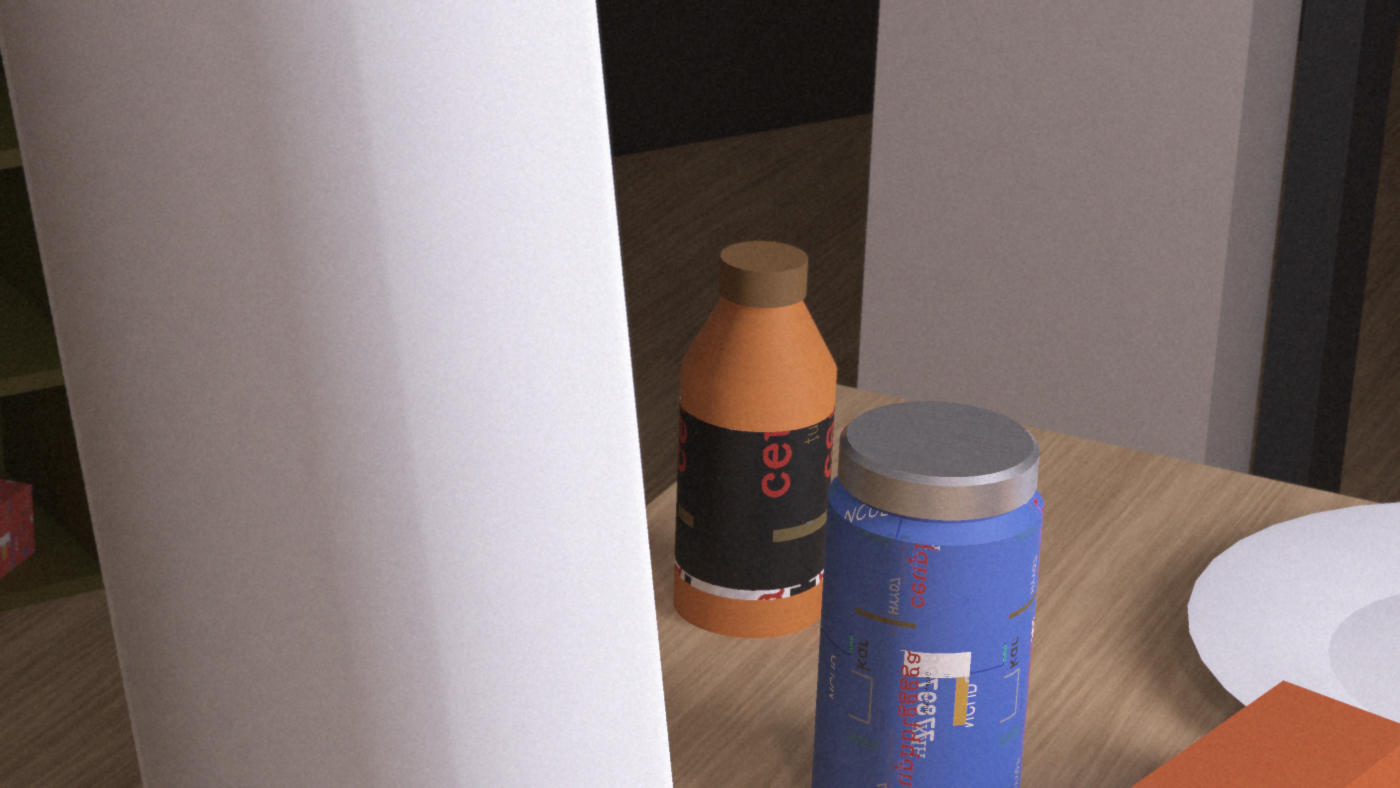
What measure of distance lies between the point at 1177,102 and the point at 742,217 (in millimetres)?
1455

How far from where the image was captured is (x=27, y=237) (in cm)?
305.2

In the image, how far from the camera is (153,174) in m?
0.394

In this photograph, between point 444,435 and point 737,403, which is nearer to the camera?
point 444,435

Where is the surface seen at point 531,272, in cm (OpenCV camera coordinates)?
(-2.2, -1.6, 41.1)

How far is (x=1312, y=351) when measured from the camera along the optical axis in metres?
2.827

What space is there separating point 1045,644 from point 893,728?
0.170 metres

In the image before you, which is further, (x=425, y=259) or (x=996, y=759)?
(x=996, y=759)

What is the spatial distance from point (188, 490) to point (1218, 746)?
0.604 m

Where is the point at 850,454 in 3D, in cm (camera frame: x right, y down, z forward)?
(4.5, 1.8, 94.4)

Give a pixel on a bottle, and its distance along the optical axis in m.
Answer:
[754,452], 1.083 m

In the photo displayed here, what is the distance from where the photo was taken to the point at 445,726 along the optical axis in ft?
1.410

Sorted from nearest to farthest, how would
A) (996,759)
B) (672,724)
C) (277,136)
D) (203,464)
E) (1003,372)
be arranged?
(277,136) → (203,464) → (996,759) → (672,724) → (1003,372)

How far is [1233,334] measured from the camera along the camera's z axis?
9.029 ft

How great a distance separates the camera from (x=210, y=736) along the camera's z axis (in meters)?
0.435

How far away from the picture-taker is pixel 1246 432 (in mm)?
2869

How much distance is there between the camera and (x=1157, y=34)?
103.69 inches

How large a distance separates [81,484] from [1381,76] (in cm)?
127.7
